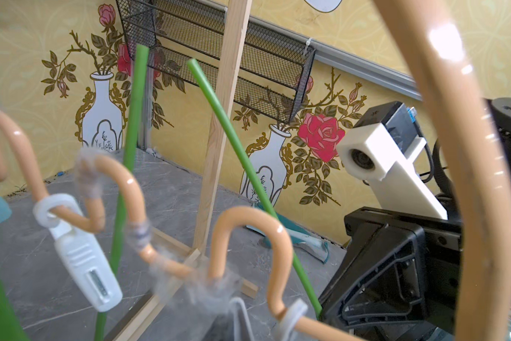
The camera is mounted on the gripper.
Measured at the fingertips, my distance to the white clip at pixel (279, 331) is 0.017 m.
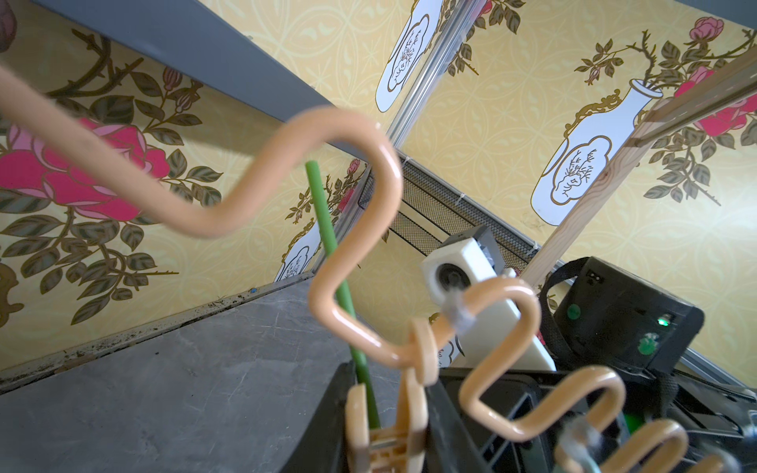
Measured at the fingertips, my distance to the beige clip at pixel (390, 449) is 0.024 m.
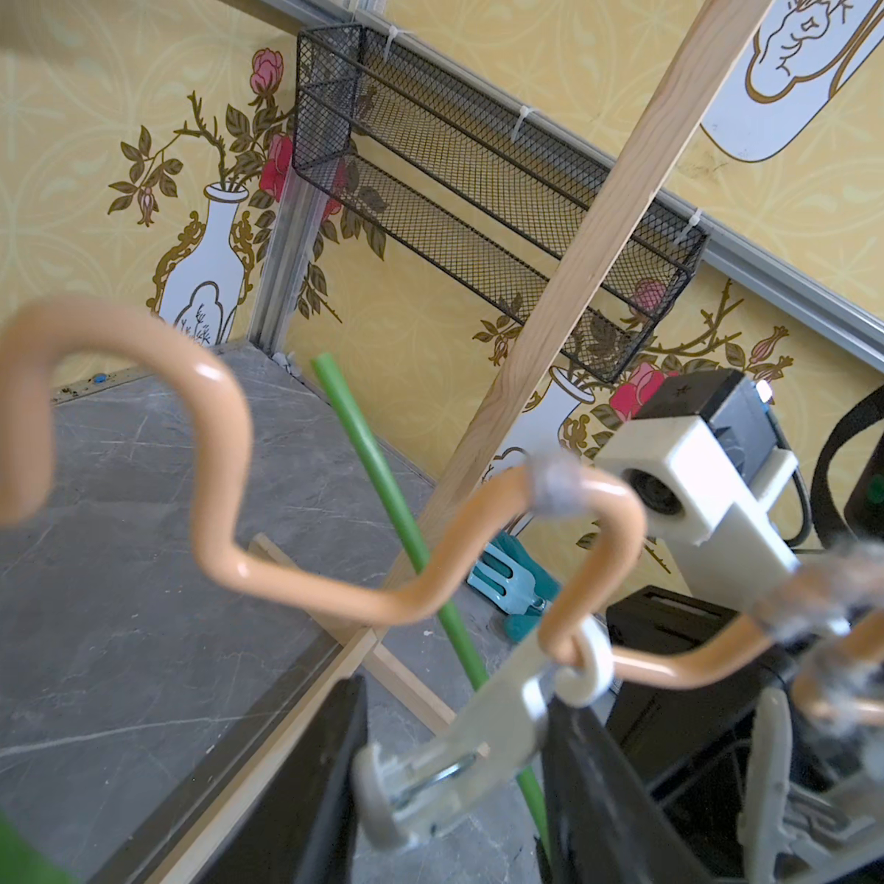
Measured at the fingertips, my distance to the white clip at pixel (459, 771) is 0.010 m.
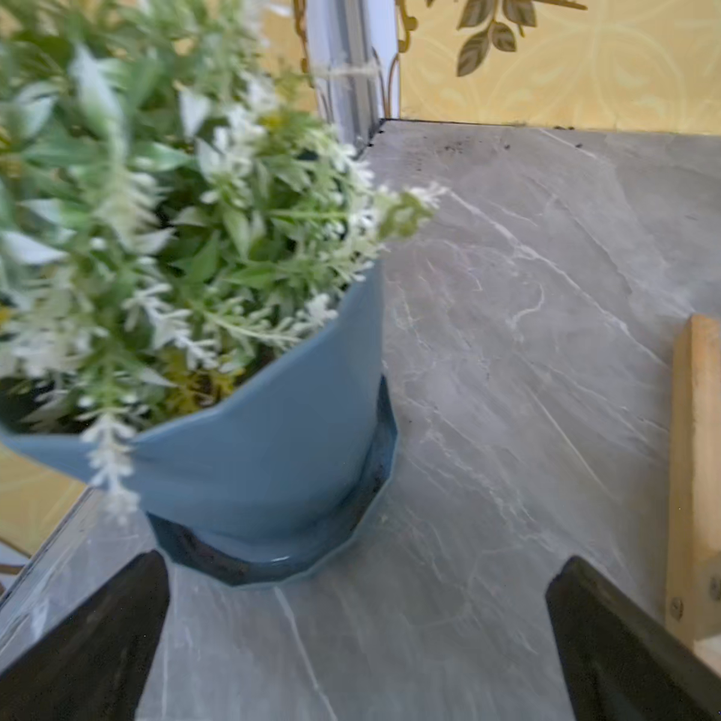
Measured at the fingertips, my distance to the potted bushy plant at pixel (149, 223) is 0.092 m.
